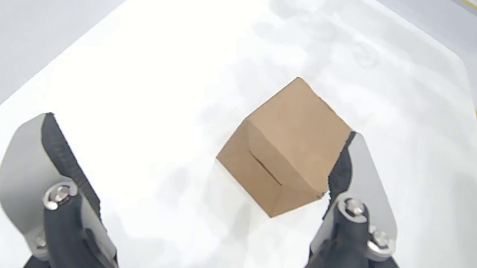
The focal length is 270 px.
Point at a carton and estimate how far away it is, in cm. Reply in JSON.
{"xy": [286, 155], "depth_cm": 20.1}
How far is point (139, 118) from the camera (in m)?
0.272
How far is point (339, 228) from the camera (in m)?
0.080
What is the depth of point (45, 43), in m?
1.002
